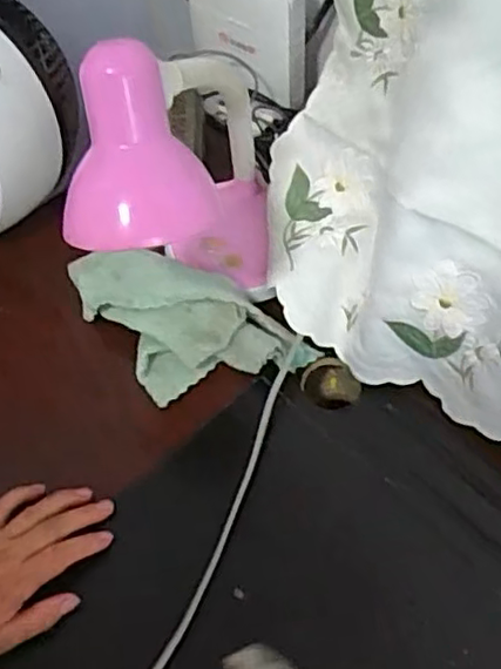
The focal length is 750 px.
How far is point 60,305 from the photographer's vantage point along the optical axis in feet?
2.393

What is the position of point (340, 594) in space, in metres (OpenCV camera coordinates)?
(0.073, 0.211, 0.619)

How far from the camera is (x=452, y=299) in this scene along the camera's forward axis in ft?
1.935

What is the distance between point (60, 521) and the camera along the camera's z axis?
1.942 feet

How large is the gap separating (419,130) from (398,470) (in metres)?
0.275

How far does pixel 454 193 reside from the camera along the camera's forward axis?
556 mm

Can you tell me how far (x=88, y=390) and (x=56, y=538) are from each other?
14.3cm

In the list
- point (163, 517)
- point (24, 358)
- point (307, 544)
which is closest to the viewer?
point (307, 544)

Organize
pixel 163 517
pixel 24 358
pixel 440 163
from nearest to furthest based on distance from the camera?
pixel 440 163 → pixel 24 358 → pixel 163 517

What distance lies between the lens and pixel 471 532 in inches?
23.94

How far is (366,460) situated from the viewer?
641mm

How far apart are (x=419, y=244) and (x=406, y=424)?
157 mm

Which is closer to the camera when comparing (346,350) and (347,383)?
(346,350)

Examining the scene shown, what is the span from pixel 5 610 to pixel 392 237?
1.327 feet

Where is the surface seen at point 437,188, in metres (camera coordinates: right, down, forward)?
(0.139, -0.109, 0.561)

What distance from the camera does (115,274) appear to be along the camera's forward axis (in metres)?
0.669

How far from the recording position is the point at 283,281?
66.0 centimetres

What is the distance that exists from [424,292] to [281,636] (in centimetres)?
30.1

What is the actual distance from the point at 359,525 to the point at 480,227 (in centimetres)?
26.0

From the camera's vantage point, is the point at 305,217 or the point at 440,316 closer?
the point at 440,316

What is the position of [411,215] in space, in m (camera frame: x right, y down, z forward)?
(0.123, -0.091, 0.578)

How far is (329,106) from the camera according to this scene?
0.678 m

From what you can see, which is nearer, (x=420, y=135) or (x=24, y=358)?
(x=420, y=135)
